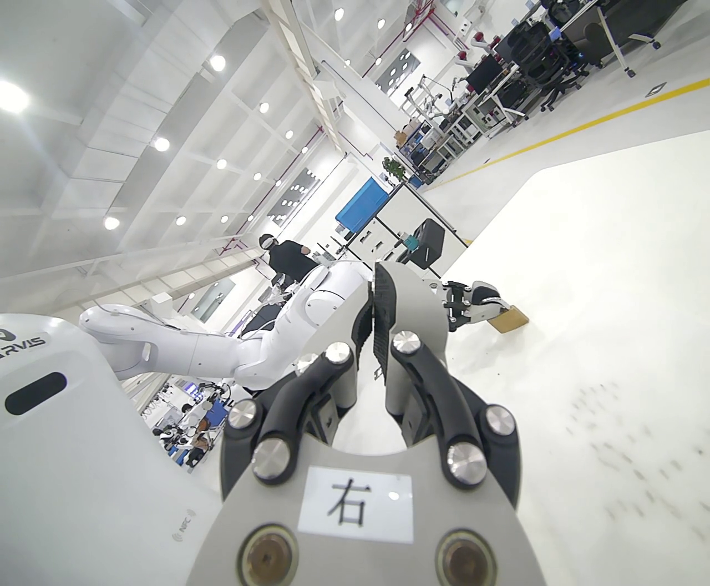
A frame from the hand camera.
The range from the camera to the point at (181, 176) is 13 feet.
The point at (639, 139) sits 5 feet from the camera.
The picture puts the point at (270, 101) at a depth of 15 feet.
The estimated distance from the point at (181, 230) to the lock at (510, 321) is 19 feet.
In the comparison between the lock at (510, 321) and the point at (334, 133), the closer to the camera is the lock at (510, 321).
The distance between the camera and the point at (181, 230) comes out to 16 feet.
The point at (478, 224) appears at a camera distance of 9 feet.
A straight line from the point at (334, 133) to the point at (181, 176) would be 11 feet long.
